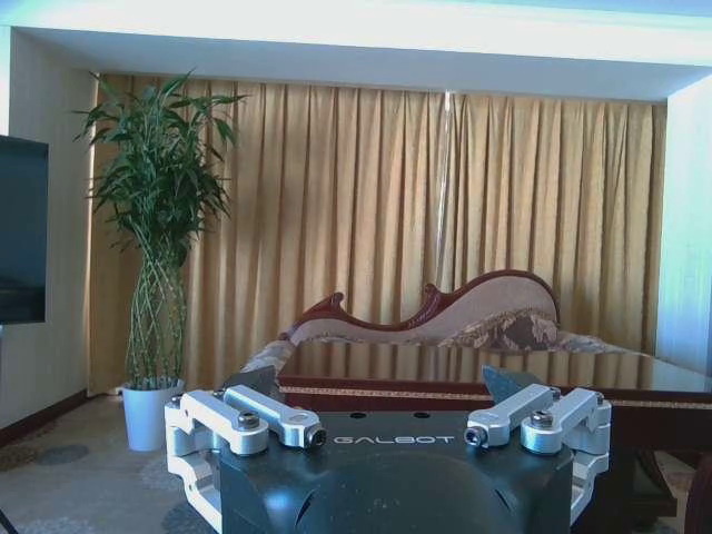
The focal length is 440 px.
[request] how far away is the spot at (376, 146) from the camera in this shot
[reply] 315.8 centimetres
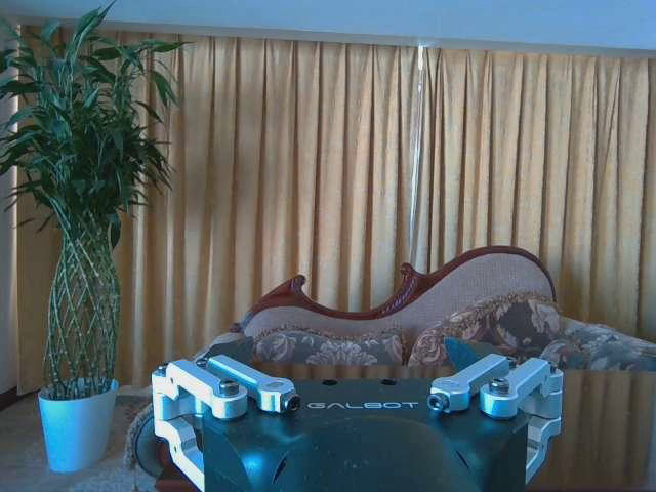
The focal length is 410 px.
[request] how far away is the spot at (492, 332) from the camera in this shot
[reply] 183.1 centimetres
